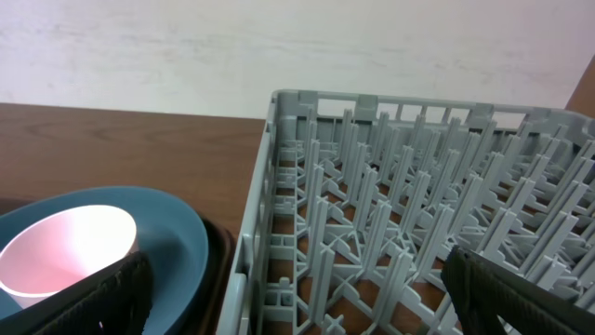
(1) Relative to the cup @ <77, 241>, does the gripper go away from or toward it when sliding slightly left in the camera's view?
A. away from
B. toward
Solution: B
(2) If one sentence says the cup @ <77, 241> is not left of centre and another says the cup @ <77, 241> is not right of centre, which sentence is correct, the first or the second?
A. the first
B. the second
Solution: B
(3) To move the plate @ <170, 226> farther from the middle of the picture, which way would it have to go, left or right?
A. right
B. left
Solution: B
